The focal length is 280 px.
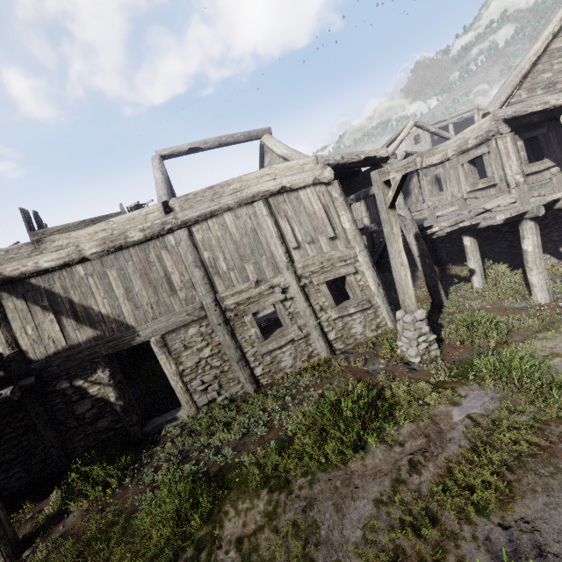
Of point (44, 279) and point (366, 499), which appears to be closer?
point (366, 499)

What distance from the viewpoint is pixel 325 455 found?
5.10m

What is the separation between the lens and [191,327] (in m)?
7.80

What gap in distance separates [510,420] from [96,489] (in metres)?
8.06

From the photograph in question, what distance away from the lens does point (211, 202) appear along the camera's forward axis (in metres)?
7.87

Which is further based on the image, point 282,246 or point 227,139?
point 227,139

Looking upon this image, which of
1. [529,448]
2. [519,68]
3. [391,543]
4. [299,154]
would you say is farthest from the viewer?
[519,68]

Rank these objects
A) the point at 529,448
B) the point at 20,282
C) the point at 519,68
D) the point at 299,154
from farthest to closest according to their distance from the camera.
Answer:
the point at 519,68 → the point at 299,154 → the point at 20,282 → the point at 529,448

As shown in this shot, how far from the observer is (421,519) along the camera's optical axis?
3.67 m

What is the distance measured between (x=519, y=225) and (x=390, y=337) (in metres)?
4.86

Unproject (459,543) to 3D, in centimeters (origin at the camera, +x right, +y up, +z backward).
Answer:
(211, -310, -332)

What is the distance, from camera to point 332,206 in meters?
8.69

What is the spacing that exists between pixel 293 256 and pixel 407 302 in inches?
133

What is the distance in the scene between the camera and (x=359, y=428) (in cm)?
515

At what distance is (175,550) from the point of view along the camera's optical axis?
13.9 feet

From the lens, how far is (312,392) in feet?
23.5

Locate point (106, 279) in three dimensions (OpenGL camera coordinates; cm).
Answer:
(-457, 3, -736)

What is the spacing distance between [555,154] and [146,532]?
16440mm

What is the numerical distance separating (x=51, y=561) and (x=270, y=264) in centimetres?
730

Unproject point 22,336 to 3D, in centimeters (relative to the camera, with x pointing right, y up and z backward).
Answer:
(-634, -137, -689)

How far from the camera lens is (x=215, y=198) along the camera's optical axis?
7895 mm

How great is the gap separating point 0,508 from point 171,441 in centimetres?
308

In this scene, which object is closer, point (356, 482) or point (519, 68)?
point (356, 482)
